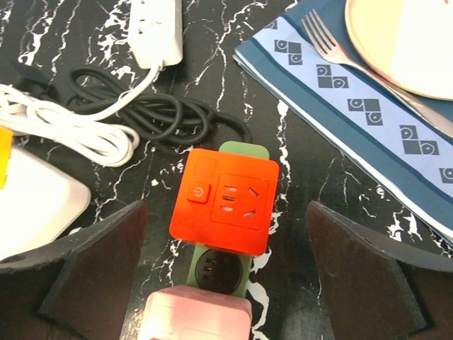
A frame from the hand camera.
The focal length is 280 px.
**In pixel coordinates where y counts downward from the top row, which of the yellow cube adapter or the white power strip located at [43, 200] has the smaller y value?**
the yellow cube adapter

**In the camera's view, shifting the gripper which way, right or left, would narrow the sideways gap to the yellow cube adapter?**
left

